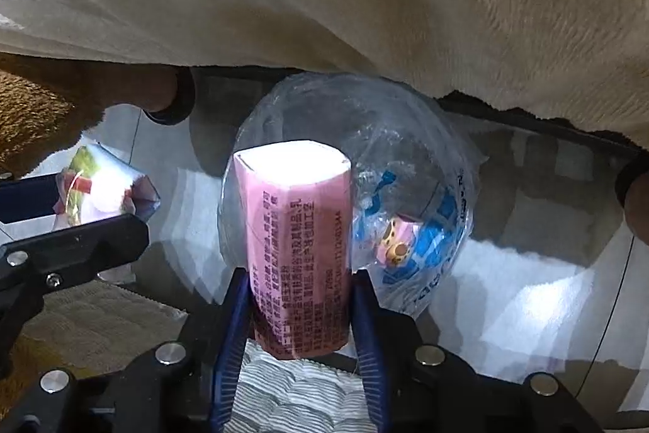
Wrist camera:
open gripper how much for the pink carton seen at (293,251)? ~2.8cm.
How far into the scene is the pink carton seen at (293,251), counting from the camera? ~9.6cm.
